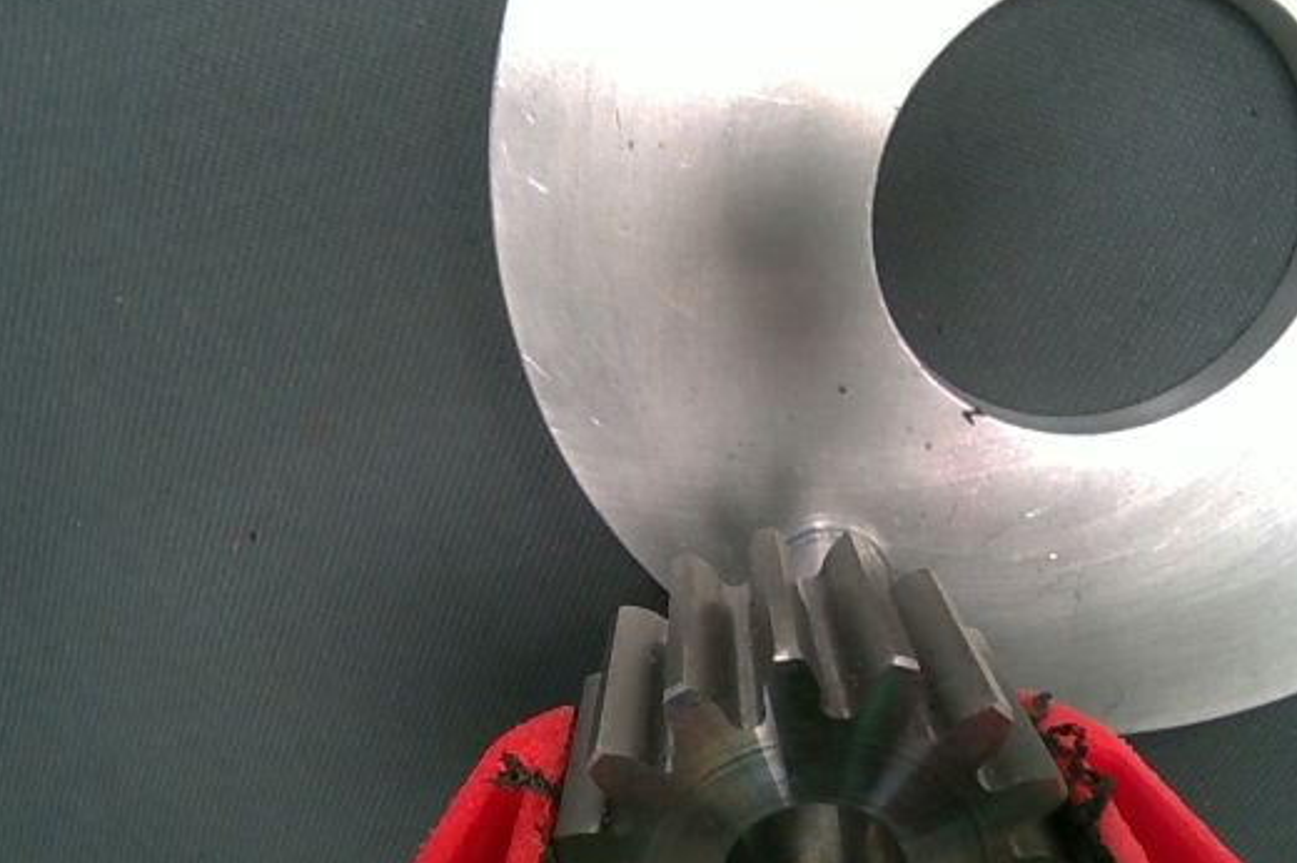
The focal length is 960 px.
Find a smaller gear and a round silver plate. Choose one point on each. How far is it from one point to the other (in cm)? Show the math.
Smaller gear: at (811, 796), depth: about 7.6 cm
Round silver plate: at (1183, 559), depth: about 11.9 cm
Difference in the image plane: about 5.3 cm
Depth difference = 11.9 - 7.6 = 4.3 cm
Straight-line distance = sqrt(difference in the image plane^2 + depth difference^2) = sqrt(5.3^2 + 4.3^2) = 6.8 cm
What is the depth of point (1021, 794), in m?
0.076
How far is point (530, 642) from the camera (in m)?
0.138
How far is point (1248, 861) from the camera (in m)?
0.144
